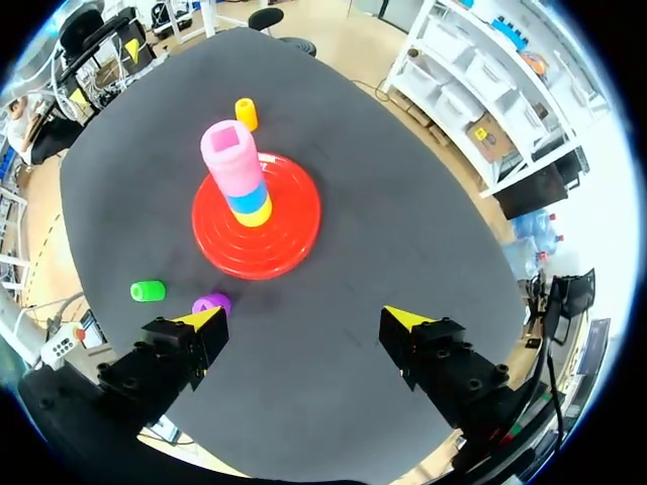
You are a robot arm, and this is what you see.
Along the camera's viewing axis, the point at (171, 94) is 31.1 cm out.
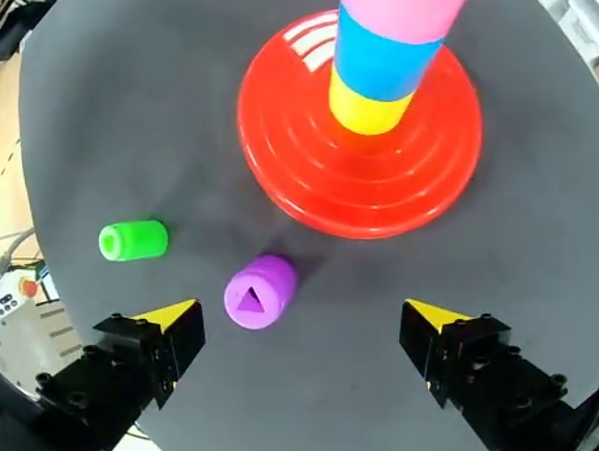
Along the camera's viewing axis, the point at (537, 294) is 15.8 cm out.
